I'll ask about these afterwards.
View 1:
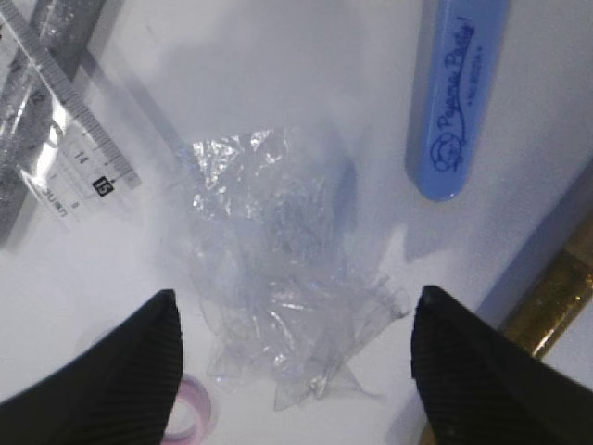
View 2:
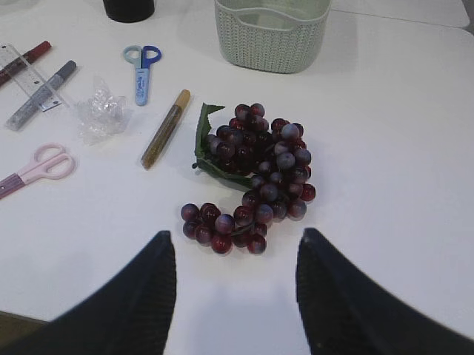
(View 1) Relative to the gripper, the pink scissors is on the left.
